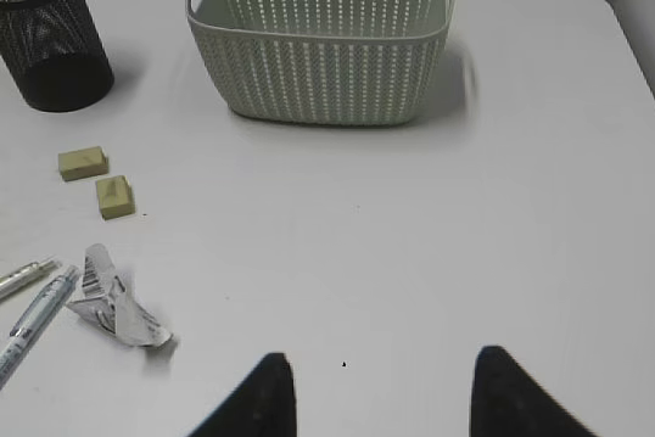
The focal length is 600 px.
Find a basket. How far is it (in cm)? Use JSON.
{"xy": [323, 67], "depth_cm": 45.4}
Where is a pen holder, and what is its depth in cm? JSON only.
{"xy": [50, 55], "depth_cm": 47.7}
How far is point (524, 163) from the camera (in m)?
0.489
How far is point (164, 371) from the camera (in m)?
0.367
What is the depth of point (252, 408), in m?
0.093
